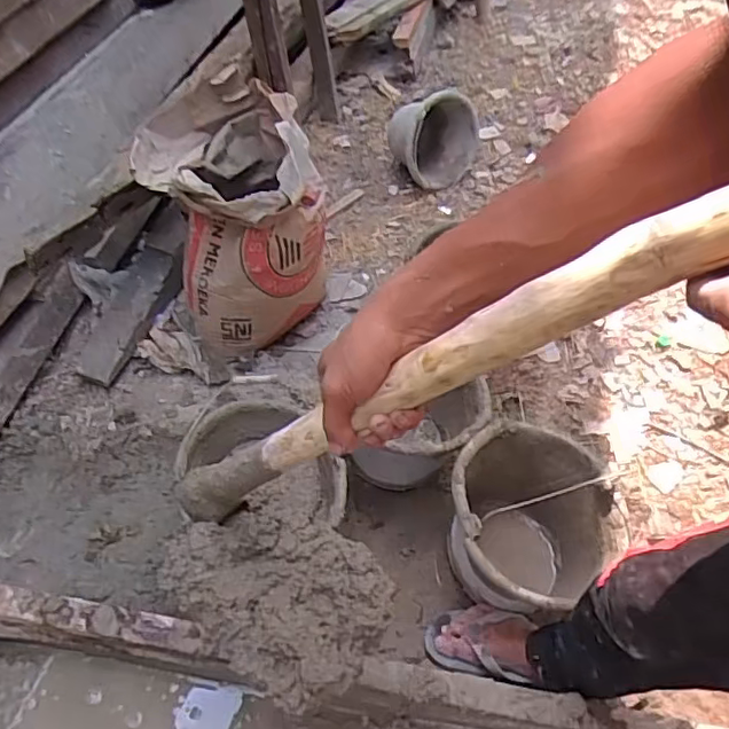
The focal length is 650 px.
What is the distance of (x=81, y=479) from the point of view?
1221mm

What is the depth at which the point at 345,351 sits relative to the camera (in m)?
0.45

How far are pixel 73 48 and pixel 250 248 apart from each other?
2.910 feet

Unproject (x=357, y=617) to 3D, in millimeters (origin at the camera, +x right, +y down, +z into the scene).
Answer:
(-8, 274, 704)

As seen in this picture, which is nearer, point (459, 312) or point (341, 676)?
point (459, 312)

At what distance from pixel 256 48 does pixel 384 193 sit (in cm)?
50.2

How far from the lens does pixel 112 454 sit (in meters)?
1.25

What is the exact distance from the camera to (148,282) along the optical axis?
1456mm

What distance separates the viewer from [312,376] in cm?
140.8

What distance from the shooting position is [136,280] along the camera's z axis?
1.47 meters

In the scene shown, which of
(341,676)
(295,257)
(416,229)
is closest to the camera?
(341,676)

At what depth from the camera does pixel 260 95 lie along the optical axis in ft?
4.22

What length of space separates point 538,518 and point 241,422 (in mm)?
564

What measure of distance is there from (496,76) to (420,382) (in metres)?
2.23

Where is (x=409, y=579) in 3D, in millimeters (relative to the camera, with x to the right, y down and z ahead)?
(78, 370, 1121)

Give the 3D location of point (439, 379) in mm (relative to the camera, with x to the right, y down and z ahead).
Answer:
(49, 10, 421)

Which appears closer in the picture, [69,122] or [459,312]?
[459,312]

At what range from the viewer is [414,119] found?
175.2 cm

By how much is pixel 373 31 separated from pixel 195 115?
142.5 centimetres

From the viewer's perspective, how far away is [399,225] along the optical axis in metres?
1.76

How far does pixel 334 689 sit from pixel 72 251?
97.9 cm

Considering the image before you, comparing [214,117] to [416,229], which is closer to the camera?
[214,117]

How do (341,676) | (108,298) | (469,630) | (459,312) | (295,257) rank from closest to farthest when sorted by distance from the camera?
1. (459,312)
2. (341,676)
3. (469,630)
4. (295,257)
5. (108,298)
